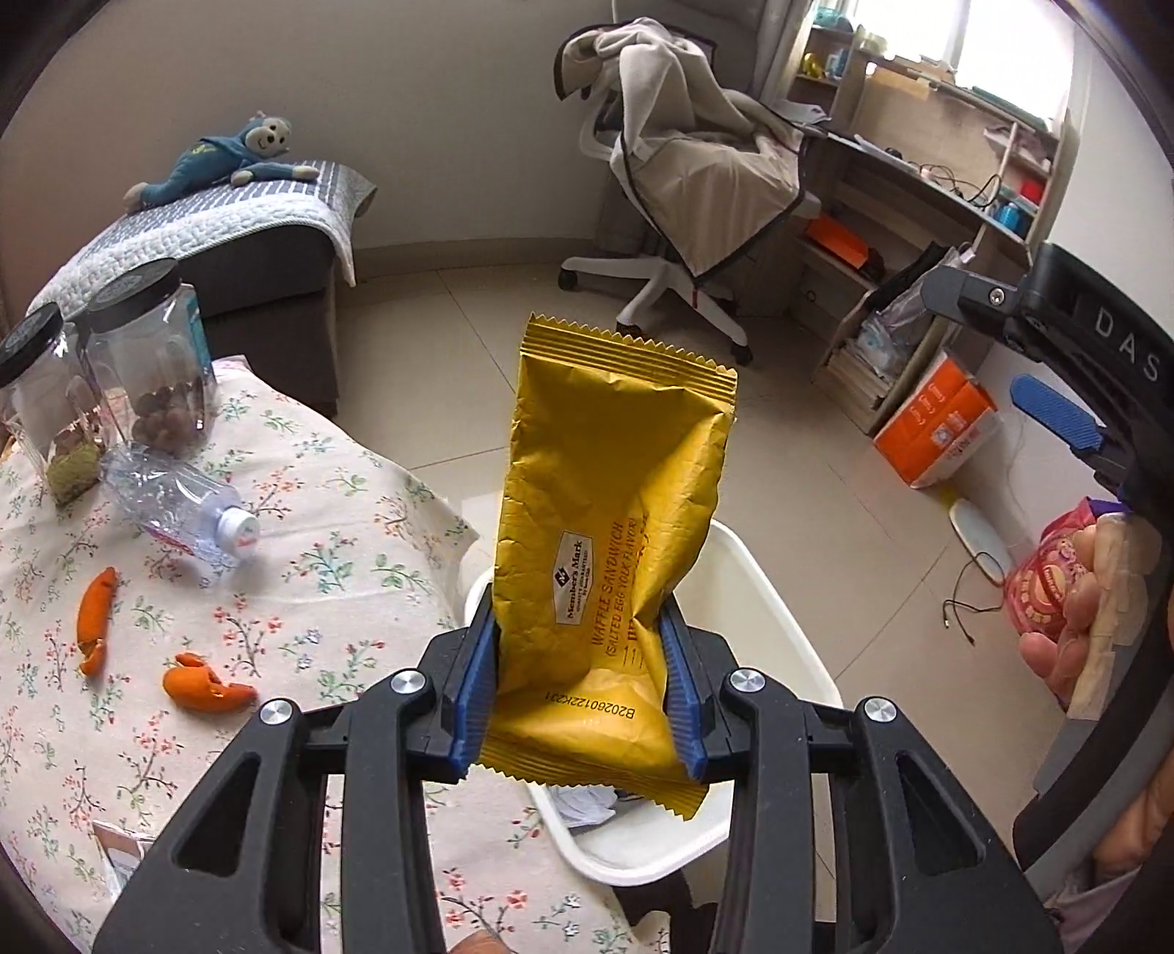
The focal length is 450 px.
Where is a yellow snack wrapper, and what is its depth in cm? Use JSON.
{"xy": [621, 425], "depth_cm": 11.3}
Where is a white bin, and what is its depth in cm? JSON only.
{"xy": [727, 594], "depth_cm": 35.5}
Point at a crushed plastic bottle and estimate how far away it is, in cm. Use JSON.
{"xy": [189, 511], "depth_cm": 21.2}
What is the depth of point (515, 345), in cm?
94.3
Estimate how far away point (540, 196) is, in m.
1.132
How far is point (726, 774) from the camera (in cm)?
6.2
